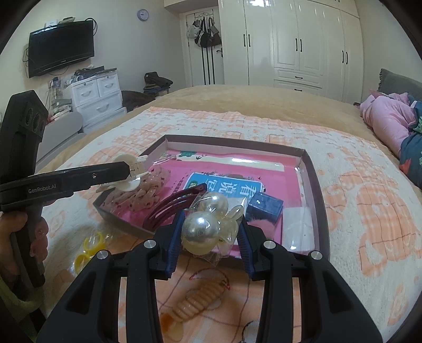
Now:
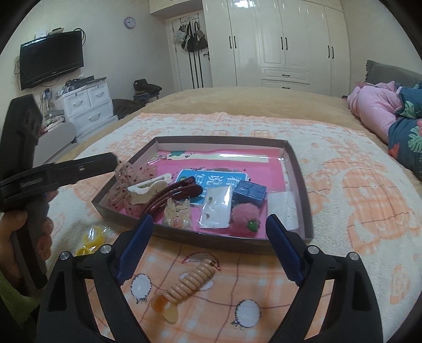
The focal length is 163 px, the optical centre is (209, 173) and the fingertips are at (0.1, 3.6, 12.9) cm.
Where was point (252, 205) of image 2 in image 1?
[268, 221]
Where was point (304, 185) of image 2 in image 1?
[323, 201]
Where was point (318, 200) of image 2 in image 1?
[333, 217]
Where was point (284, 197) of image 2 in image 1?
[300, 213]
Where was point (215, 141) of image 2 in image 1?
[229, 143]
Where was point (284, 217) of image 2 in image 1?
[300, 236]
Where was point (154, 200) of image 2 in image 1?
[161, 206]
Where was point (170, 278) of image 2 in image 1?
[176, 295]
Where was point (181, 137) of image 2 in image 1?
[192, 137]
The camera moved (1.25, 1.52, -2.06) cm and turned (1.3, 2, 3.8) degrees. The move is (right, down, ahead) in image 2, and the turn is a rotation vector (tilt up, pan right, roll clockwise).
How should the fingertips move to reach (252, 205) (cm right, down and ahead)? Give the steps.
Same point in image 1: (268, 221)
Lens distortion: too large to triangulate
Depth ≈ 18.5 cm
Right of the camera = (x − centre x) × depth / focal length = (252 − 209) × 18.5 / 163 = 4.9 cm
Down from the camera = (y − centre y) × depth / focal length = (205 − 173) × 18.5 / 163 = 3.6 cm
Offset = (right, down, depth) − fingertips = (4.9, 3.6, 18.5) − (0.1, 3.6, 12.9) = (4.8, 0.0, 5.6) cm
Would closing now pinch that exact spot? no
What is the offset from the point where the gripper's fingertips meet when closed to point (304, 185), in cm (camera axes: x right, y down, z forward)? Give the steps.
Same point in image 1: (323, 201)
Lens distortion: too large to triangulate
Depth ≈ 19.3 cm
Right of the camera ≈ 12.9 cm
Down from the camera ≈ 1.5 cm
Offset = (right, down, depth) − fingertips = (12.9, 1.5, 19.3) − (0.1, 3.6, 12.9) = (12.8, -2.1, 6.4) cm
Would closing now pinch that exact spot? no
